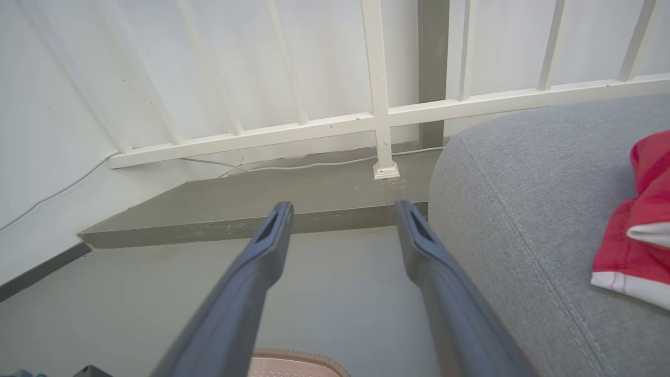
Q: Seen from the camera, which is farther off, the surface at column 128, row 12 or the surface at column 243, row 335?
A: The surface at column 128, row 12
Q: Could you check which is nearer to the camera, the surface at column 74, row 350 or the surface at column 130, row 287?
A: The surface at column 74, row 350
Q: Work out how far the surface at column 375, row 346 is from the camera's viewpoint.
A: About 459 mm
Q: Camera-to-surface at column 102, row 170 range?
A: About 784 mm
